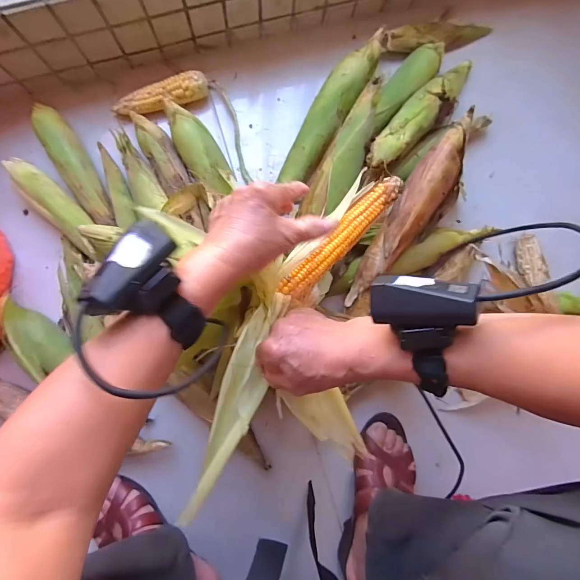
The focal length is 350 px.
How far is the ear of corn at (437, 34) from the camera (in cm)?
54.6
